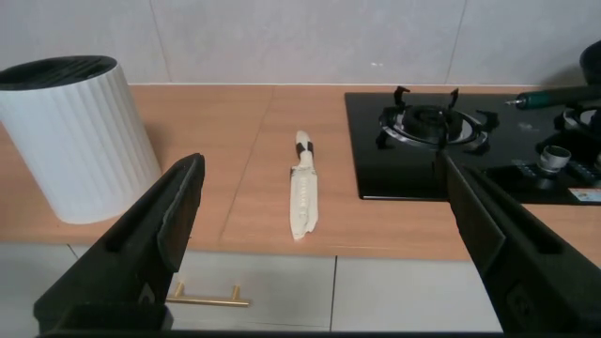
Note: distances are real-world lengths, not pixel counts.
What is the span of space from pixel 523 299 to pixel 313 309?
525mm

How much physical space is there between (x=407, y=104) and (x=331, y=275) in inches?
17.51

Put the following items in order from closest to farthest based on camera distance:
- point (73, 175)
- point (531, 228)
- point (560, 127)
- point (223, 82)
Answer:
point (531, 228), point (73, 175), point (560, 127), point (223, 82)

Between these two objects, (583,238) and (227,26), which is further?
(227,26)

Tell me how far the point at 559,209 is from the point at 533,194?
0.038 metres

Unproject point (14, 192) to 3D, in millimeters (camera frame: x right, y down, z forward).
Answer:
(-474, 41, 504)

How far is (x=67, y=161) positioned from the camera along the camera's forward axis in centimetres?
37.8

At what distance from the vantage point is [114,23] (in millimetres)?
827

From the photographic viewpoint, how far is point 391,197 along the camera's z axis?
0.479 meters

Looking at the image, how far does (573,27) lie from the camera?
0.773 metres

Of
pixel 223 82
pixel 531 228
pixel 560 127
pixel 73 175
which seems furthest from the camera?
pixel 223 82

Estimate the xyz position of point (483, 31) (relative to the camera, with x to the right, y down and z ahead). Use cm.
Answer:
(47.7, -35.5, 78.7)

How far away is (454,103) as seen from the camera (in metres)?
0.725

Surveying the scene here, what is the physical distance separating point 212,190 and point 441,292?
16.10 inches

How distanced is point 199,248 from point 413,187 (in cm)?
34.1

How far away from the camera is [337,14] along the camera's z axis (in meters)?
0.777

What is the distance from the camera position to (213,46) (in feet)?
2.765

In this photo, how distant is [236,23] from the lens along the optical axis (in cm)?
80.1

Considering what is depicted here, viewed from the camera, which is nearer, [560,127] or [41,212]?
[41,212]

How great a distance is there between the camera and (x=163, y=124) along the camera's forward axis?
0.685m

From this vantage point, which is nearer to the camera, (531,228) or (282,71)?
(531,228)

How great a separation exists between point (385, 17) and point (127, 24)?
2.263 ft

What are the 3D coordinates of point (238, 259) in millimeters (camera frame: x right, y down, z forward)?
(-90, 134, 448)
